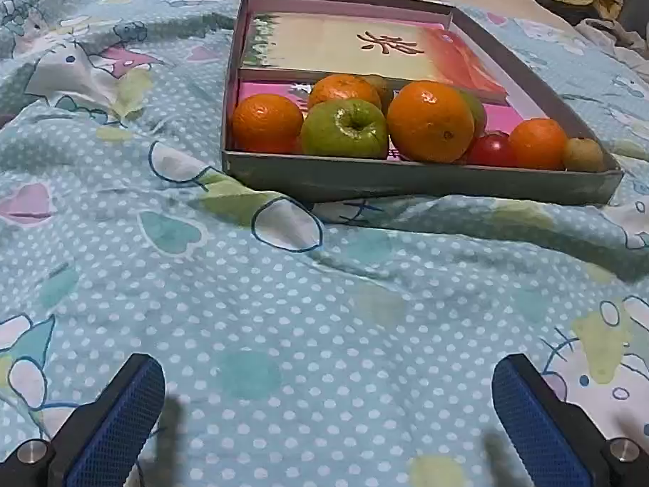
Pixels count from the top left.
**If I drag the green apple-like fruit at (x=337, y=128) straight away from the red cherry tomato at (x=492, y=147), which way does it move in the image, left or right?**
Left.

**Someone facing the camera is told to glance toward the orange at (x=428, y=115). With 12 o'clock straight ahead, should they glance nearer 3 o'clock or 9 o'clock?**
9 o'clock.

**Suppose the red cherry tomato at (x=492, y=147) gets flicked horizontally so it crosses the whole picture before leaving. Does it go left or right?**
Left.

